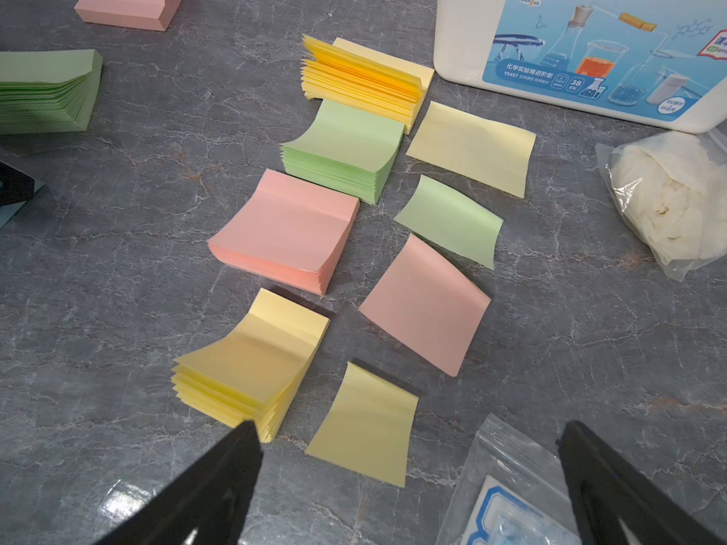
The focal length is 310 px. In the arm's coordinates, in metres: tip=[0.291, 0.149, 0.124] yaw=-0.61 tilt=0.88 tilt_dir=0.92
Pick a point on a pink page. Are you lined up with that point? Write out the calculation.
Pink page: at (426, 305)
Going straight down, the gripper lands at: (401, 424)
Gap right in the image ≈ 0.018 m
Gap up in the image ≈ 0.072 m
Image right, in the arm's axes = (cos(yaw), sin(yaw)) = (cos(-0.61), sin(-0.61)) = (0.820, -0.573)
Image up, in the arm's axes = (-sin(yaw), cos(yaw)) = (0.573, 0.820)
Move = gap right · image right + gap up · image up = 0.018 · (0.820, -0.573) + 0.072 · (0.573, 0.820) = (0.056, 0.049) m
Target = tip + move = (0.291, 0.149) + (0.056, 0.049) = (0.347, 0.198) m
Distance to move = √(0.056² + 0.049²) = 0.074 m
Lined up (within 0.02 m)? 0.074 ≥ 0.02, so no
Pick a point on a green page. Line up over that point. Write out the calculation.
Green page: at (439, 214)
Going straight down, the gripper lands at: (401, 424)
Gap right in the image ≈ 0.028 m
Gap up in the image ≈ 0.144 m
Image right, in the arm's axes = (cos(yaw), sin(yaw)) = (cos(-0.61), sin(-0.61)) = (0.820, -0.573)
Image up, in the arm's axes = (-sin(yaw), cos(yaw)) = (0.573, 0.820)
Move = gap right · image right + gap up · image up = 0.028 · (0.820, -0.573) + 0.144 · (0.573, 0.820) = (0.105, 0.102) m
Target = tip + move = (0.291, 0.149) + (0.105, 0.102) = (0.396, 0.251) m
Distance to move = √(0.105² + 0.102²) = 0.146 m
Lined up already (within 0.02 m)? 0.146 ≥ 0.02, so no
